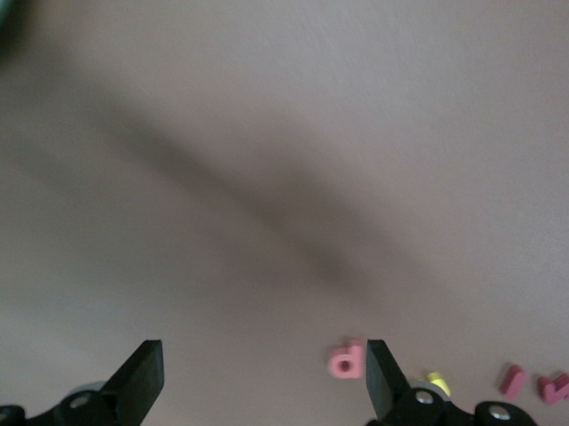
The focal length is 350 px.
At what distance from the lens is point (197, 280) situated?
0.857ft

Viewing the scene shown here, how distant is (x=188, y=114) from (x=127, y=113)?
0.04 metres

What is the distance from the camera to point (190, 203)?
242 mm

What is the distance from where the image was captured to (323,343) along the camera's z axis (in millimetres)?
275

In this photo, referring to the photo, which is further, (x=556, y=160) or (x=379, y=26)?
(x=556, y=160)

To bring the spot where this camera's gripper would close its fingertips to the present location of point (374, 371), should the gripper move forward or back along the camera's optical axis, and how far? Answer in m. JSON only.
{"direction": "back", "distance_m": 0.031}

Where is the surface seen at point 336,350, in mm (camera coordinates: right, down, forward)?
(40, 107, 276)

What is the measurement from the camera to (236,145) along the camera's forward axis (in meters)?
0.23

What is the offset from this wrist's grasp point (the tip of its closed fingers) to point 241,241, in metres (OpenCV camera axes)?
(-0.023, -0.044, 0.085)

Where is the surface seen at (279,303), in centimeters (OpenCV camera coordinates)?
(-0.6, 6.7, 26.5)

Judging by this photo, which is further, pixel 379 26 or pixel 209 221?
pixel 209 221

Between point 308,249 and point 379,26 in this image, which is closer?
point 379,26

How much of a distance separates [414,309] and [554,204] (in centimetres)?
11.9

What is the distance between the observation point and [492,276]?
0.25 m

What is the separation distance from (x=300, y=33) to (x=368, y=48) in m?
0.04

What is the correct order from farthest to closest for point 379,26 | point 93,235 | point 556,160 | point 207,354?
point 207,354 > point 93,235 > point 556,160 > point 379,26

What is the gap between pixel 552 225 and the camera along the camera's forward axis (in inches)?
9.28

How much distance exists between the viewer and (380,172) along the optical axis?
9.03 inches

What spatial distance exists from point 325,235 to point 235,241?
0.07 metres

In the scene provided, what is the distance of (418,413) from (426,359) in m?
0.20

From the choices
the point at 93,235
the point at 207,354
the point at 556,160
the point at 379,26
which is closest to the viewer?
the point at 379,26

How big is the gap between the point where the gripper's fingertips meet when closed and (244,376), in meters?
0.15

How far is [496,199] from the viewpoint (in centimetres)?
23.2

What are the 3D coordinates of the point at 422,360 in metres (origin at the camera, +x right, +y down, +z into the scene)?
(0.109, 0.116, 0.276)

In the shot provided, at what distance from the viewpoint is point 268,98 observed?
217 millimetres

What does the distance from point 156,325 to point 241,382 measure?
3.38 inches

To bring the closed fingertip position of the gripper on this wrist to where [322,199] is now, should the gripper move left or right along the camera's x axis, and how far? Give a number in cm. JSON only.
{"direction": "right", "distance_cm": 3.4}
